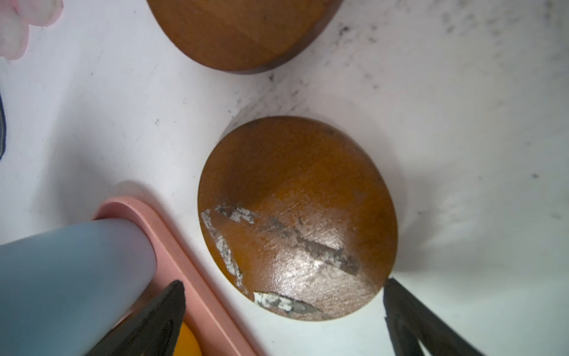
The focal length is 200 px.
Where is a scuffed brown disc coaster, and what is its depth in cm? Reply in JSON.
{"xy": [295, 205], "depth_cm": 9.5}
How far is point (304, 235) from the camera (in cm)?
9.6
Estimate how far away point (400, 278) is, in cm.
10.2
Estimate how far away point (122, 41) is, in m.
0.12
